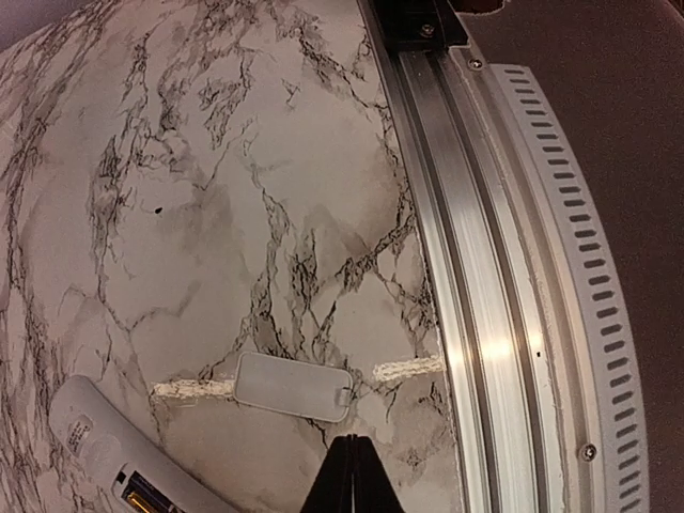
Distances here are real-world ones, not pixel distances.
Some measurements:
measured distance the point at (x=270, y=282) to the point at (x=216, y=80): 17 centimetres
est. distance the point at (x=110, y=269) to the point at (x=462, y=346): 22 centimetres
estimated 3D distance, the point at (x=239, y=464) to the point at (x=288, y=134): 20 centimetres
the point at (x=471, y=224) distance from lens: 20 centimetres
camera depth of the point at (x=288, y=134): 22 centimetres
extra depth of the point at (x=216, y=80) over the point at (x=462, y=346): 6 centimetres
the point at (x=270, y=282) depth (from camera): 19 centimetres
